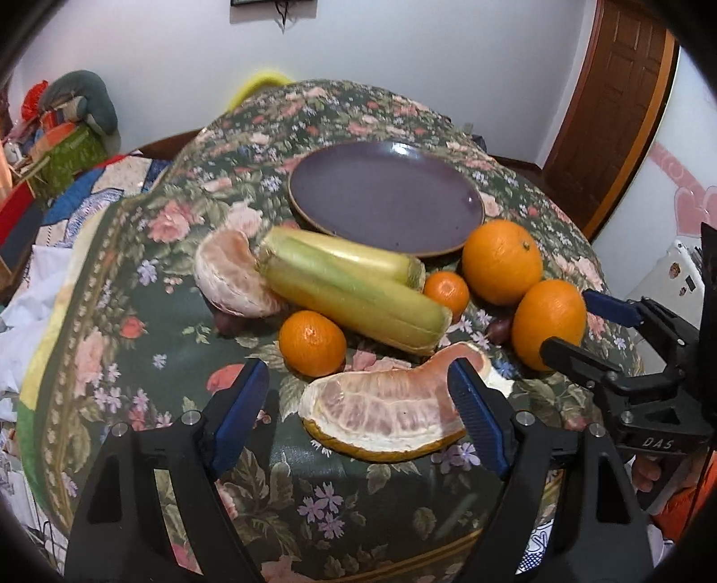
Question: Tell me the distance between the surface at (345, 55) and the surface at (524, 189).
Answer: 50.1 inches.

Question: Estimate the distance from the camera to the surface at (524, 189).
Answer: 13.6 inches.

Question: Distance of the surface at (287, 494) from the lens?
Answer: 4.0 inches.

